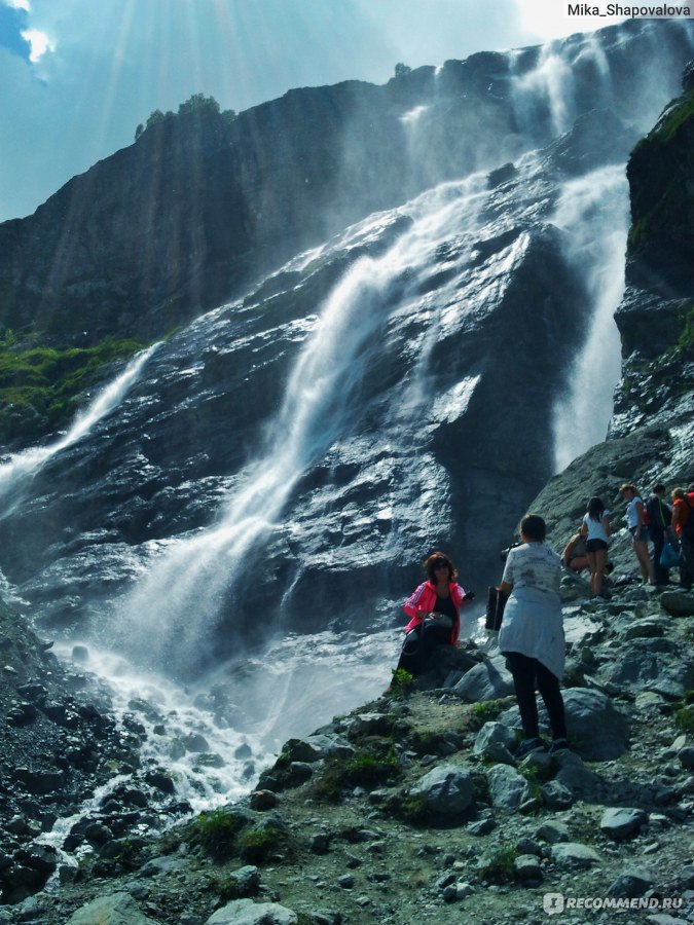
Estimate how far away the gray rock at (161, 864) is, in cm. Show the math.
Endpoints: (140, 870), (187, 860)
Physical size ≈ 39.5 cm
Size in pixels = √((187 - 140)² + (870 - 860)²) = 48 px
Focal length ≈ 950 px
Distance = focal length · physical size / size in pixels = 950 · 39.5 / 48 = 781.8 cm
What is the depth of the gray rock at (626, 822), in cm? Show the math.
Endpoints: (599, 824), (646, 824)
Physical size ≈ 33.4 cm
Size in pixels = 646 - 599 = 47 px
Distance = focal length · physical size / size in pixels = 950 · 33.4 / 47 = 675.1 cm
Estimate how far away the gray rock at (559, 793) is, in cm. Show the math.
Endpoints: (541, 795), (573, 795)
Physical size ≈ 25.4 cm
Size in pixels = 573 - 541 = 32 px
Distance = focal length · physical size / size in pixels = 950 · 25.4 / 32 = 754.1 cm
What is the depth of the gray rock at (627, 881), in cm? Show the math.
Endpoints: (608, 889), (653, 884)
Physical size ≈ 27.8 cm
Size in pixels = √((653 - 608)² + (889 - 884)²) = 45 px
Distance = focal length · physical size / size in pixels = 950 · 27.8 / 45 = 586.9 cm
